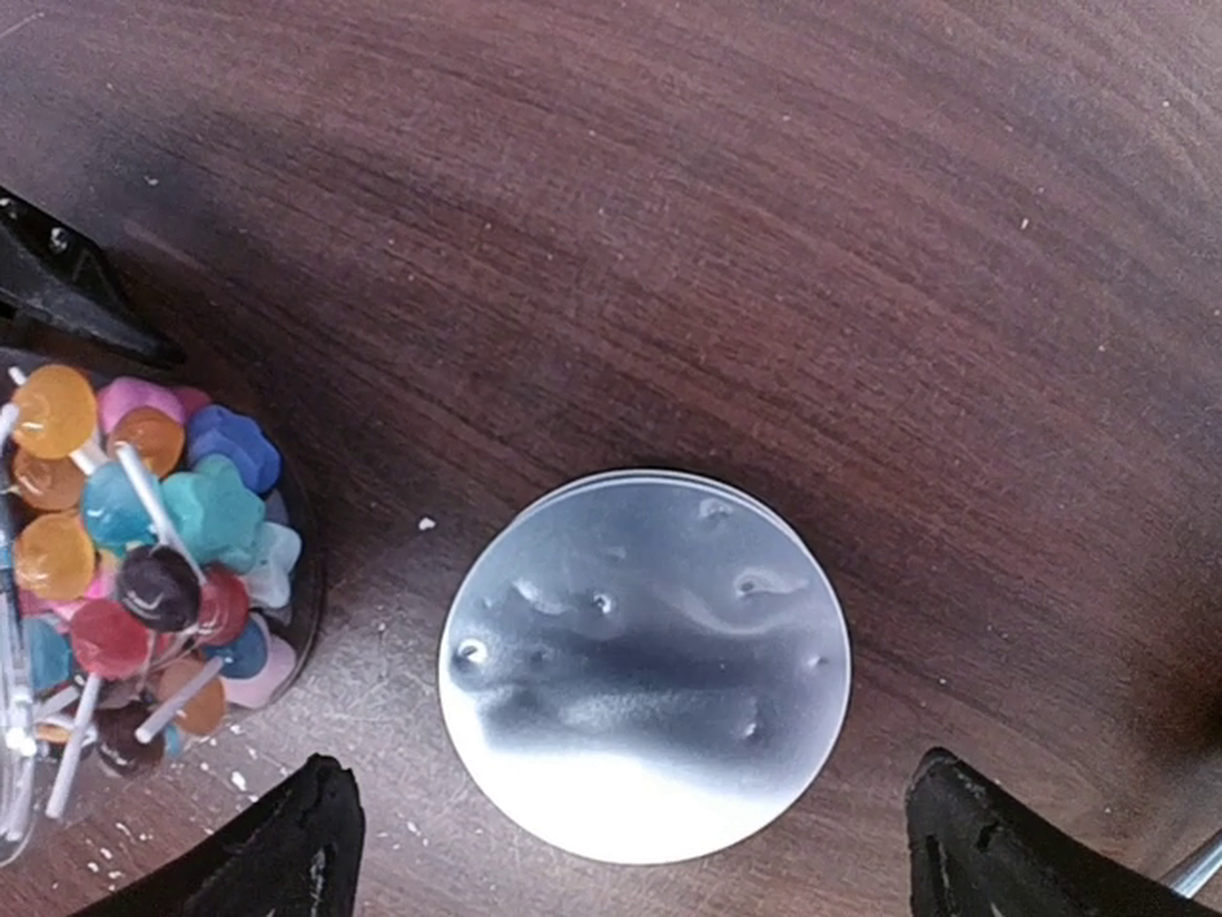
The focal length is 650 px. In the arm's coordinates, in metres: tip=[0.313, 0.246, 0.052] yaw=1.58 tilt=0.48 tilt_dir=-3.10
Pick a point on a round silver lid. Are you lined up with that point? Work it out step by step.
Round silver lid: at (642, 679)
Going straight down, the gripper lands at: (633, 738)
Offset right in the image ≈ 0.001 m
Offset up in the image ≈ 0.013 m
Image right, in the arm's axes = (cos(yaw), sin(yaw)) = (cos(1.58), sin(1.58)) = (-0.009, 1.000)
Image up, in the arm's axes = (-sin(yaw), cos(yaw)) = (-1.000, -0.009)
Move = offset right × image right + offset up × image up = 0.001 × (-0.009, 1.000) + 0.013 × (-1.000, -0.009) = (-0.013, 0.001) m
New position = tip + move = (0.313, 0.246) + (-0.013, 0.001) = (0.300, 0.247) m
Length of the move = √((-0.013)² + 0.001²) = 0.013 m
Lined up (within 0.02 m)? 0.013 < 0.02, so yes
